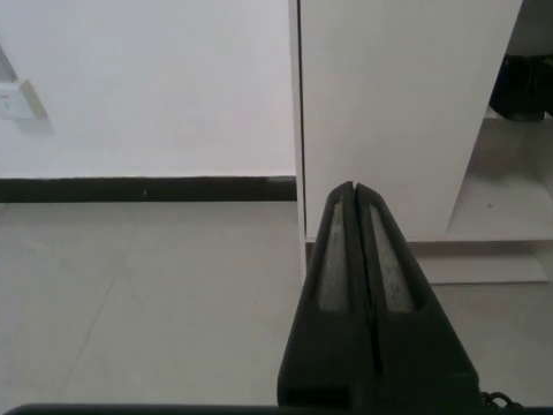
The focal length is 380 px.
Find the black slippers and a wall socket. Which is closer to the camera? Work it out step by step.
Black slippers: pixel (543, 90), depth ~ 56.1 cm
Wall socket: pixel (14, 102), depth ~ 67.3 cm
Compare the depths: 56.1 < 67.3
Closer: black slippers
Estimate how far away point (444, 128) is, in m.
0.473
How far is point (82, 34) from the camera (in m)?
0.624
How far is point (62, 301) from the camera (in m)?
0.675
